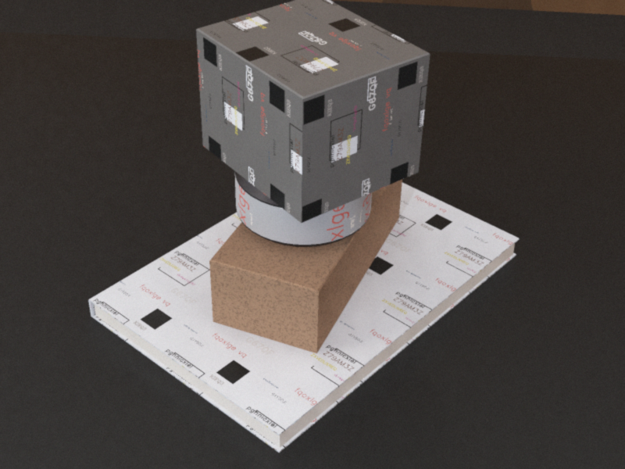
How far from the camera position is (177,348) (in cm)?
58.0

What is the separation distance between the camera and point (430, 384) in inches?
22.85

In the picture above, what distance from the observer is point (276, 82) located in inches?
20.00

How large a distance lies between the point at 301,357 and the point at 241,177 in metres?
0.114

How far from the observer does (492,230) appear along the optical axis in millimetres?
683

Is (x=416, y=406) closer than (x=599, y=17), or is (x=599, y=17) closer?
(x=416, y=406)

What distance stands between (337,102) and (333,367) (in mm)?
160

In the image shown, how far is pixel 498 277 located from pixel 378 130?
6.91 inches

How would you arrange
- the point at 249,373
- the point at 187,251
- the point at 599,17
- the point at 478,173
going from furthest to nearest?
the point at 599,17 > the point at 478,173 > the point at 187,251 > the point at 249,373

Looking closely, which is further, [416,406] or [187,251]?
[187,251]

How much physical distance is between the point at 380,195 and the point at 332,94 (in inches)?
5.36

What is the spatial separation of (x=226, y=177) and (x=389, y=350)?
23.3 centimetres

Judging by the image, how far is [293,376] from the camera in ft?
1.848

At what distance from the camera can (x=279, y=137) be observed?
1.725 ft

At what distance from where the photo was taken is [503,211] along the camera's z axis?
72.8 centimetres

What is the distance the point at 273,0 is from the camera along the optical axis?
9.033 ft

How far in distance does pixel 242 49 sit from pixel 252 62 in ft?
0.057

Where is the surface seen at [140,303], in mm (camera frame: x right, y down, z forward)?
(-110, 44, 613)

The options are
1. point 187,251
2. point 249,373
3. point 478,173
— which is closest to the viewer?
point 249,373

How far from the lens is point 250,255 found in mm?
574

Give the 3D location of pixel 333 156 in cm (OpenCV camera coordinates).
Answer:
(1.2, -4.3, 53.0)

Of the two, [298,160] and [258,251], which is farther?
[258,251]

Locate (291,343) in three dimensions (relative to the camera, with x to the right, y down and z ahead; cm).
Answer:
(-1.2, 6.6, 58.1)
